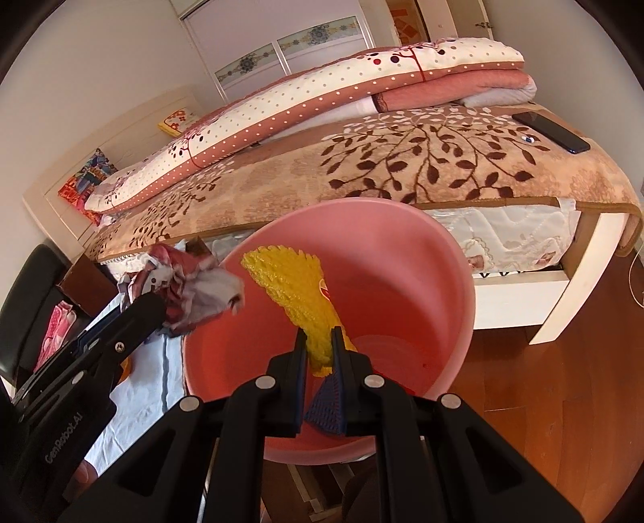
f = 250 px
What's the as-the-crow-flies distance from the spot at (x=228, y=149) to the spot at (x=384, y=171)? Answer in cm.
44.5
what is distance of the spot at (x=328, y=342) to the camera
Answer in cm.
10.6
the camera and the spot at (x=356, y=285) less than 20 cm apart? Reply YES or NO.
NO
